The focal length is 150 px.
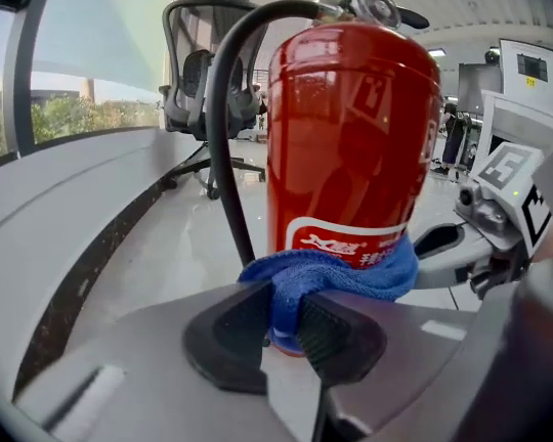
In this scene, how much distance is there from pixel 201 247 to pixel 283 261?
1.507ft

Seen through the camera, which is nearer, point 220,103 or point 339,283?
point 220,103

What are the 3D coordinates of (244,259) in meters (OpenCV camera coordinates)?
(-0.028, 0.034, 0.134)

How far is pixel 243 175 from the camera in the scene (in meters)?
1.122

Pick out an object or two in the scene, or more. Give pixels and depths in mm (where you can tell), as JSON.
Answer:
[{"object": "black hose", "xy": [222, 131], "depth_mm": 83}, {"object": "white label", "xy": [345, 241]}, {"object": "cloth", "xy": [330, 271]}]

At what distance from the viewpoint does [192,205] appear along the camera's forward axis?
710mm

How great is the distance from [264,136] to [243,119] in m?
3.024

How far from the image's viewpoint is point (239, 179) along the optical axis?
41.09 inches

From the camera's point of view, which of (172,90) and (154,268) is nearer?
(154,268)

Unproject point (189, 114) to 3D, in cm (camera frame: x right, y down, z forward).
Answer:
(-39.2, -47.2, 54.3)

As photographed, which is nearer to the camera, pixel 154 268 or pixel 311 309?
pixel 311 309

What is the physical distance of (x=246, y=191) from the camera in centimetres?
86.7

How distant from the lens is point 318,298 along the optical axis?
8.0cm

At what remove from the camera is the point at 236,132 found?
0.694 metres

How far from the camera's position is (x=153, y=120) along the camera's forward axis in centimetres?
107.5

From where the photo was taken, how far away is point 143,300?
0.303 metres

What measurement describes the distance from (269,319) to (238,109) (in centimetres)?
80.9

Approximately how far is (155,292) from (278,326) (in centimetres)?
40.9
